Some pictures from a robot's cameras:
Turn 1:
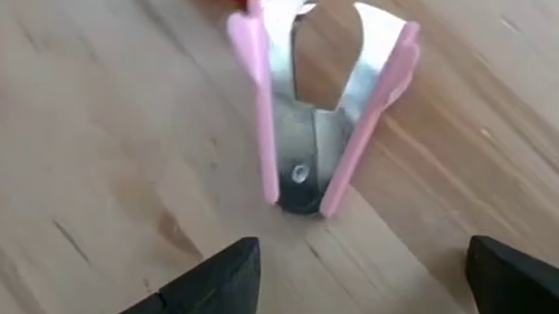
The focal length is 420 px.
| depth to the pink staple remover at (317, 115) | 4.5 inches |
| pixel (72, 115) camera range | 5.6 inches |
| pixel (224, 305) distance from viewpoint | 3.1 inches |
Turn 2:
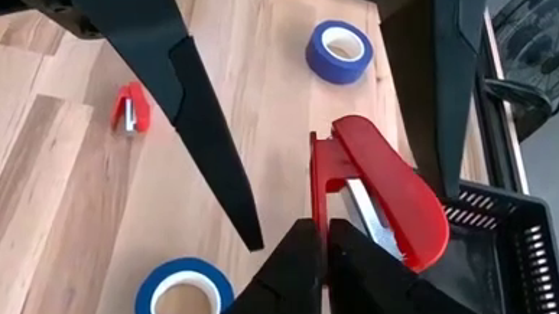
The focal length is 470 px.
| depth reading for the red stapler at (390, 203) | 4.2 inches |
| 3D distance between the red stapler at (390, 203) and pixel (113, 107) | 12.5 inches |
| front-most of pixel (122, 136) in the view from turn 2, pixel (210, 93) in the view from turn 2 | Pixel (210, 93) in the view from turn 2 |
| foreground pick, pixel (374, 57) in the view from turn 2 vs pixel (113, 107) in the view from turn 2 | Pixel (113, 107) in the view from turn 2 |
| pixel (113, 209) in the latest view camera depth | 13.3 inches |
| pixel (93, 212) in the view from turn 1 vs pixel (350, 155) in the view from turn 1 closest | Pixel (350, 155) in the view from turn 1 |
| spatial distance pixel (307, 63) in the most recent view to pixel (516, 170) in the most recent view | 8.8 inches |
